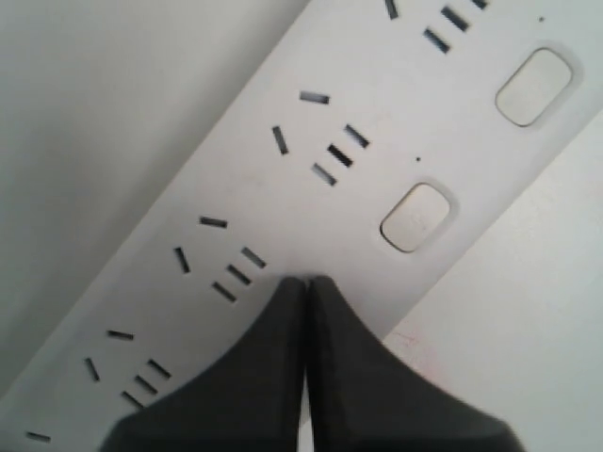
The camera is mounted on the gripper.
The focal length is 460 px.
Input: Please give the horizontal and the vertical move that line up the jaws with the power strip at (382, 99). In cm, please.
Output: You'd go 1.7 cm to the right and 6.0 cm up.
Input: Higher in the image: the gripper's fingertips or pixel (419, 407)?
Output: The gripper's fingertips are higher in the image.
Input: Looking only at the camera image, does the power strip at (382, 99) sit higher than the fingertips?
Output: Yes.
